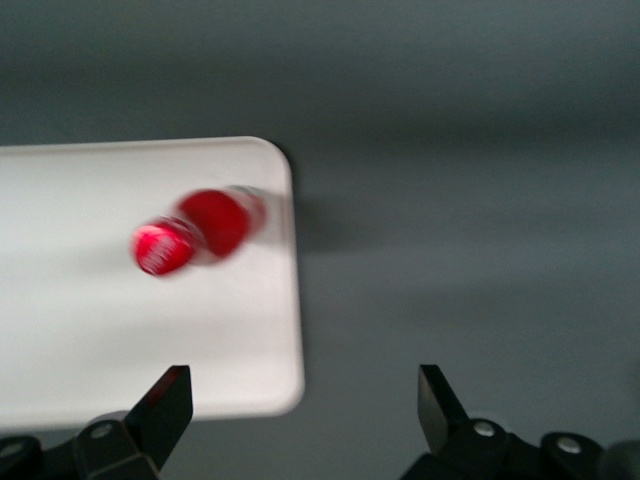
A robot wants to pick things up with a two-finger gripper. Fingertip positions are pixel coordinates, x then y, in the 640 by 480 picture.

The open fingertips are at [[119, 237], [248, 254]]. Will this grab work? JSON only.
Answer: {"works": true}

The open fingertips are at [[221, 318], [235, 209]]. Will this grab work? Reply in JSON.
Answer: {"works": false, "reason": "slips"}

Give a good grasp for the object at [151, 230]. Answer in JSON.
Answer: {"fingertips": [[162, 195], [228, 272]]}

